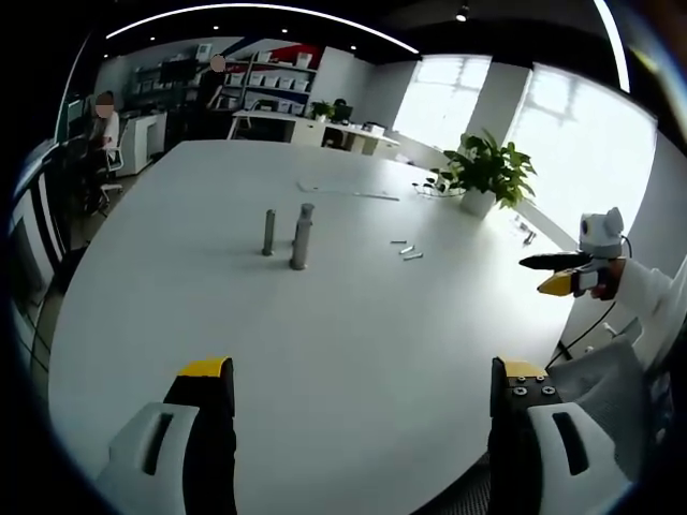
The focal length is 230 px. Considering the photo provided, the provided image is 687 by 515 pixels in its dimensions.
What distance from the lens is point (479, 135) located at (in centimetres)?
227.9

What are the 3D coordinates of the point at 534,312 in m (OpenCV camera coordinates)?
(0.395, 0.114, 0.390)

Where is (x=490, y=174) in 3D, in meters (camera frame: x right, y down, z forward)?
(0.503, -0.334, 0.718)

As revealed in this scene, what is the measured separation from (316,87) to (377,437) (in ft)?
18.711

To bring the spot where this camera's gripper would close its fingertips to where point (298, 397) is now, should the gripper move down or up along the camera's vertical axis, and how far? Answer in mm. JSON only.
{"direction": "down", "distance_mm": 57}

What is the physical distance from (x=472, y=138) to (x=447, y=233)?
0.502 m

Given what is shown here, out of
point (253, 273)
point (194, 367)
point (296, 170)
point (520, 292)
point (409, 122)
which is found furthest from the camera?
point (409, 122)

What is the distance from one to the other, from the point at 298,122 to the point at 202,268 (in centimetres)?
281.7

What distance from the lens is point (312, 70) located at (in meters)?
3.619

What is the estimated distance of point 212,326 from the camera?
0.608ft

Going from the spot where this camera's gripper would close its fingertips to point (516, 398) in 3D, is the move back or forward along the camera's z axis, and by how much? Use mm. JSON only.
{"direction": "back", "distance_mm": 53}

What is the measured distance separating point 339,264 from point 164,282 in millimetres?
242

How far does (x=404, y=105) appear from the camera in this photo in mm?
3553

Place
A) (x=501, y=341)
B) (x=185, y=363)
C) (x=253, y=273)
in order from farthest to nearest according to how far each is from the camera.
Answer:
1. (x=501, y=341)
2. (x=253, y=273)
3. (x=185, y=363)

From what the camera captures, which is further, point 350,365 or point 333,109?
point 333,109

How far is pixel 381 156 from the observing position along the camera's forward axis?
124.17 inches

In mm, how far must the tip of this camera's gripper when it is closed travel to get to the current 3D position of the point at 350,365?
101

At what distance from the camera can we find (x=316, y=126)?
249.4 cm

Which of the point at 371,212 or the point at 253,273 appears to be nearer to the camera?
the point at 253,273

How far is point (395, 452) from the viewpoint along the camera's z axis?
0.466 ft

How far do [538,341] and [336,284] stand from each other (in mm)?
390

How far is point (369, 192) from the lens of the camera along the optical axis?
2.035ft

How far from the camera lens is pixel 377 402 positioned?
18.0 centimetres

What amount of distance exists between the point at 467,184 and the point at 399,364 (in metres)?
0.759

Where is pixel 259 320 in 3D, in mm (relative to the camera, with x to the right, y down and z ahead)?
(-101, 60, 213)

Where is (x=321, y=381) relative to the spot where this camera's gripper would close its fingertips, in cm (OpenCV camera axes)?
(-3.6, 4.9, 6.8)
